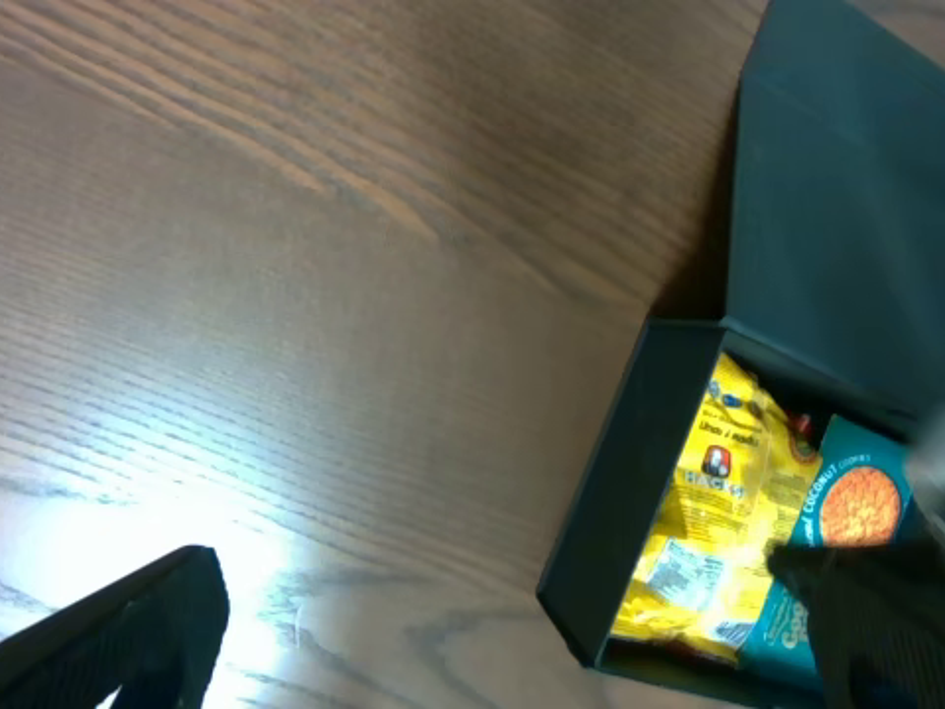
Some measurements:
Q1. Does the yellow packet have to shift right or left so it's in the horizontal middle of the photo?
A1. left

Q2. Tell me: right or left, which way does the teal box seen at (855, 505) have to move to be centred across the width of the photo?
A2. left

